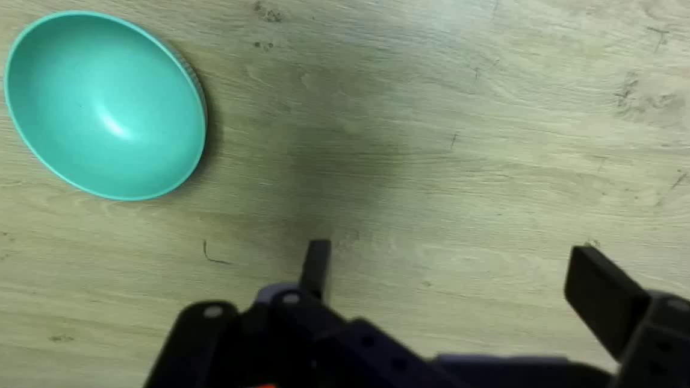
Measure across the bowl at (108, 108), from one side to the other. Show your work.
True span ≈ 15.9 cm
Edge pixels: (52, 171), (157, 39)
Apparent span = √((157 − 52)² + (171 − 39)²) = 169 px
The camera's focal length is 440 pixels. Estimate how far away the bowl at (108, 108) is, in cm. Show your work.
Distance = focal length × true span ÷ apparent span = 440 × 15.9 ÷ 169 = 41.4 cm
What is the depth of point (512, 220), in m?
0.481
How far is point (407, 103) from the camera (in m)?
0.417
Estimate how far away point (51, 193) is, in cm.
45.8
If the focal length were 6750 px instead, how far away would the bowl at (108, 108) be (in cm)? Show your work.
Distance = focal length × true span ÷ apparent span = 6750 × 15.9 ÷ 169 = 635.1 cm
